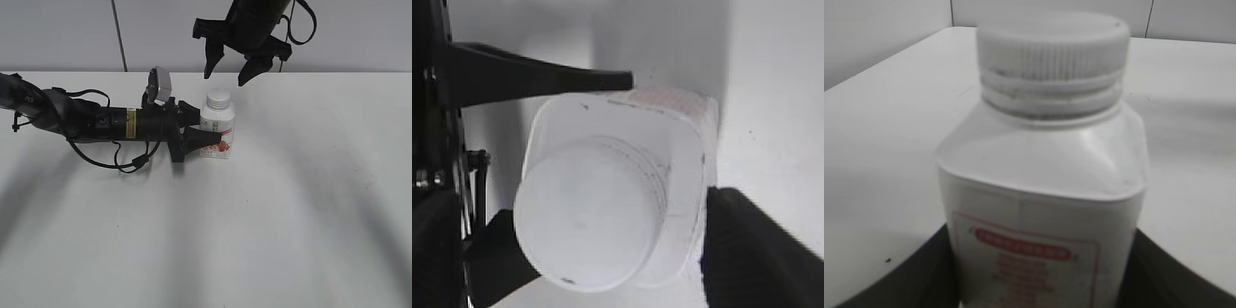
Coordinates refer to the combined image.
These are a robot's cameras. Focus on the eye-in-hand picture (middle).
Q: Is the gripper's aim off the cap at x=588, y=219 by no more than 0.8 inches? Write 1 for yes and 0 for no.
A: 1
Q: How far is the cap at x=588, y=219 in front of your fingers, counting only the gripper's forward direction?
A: Approx. 0.018 metres
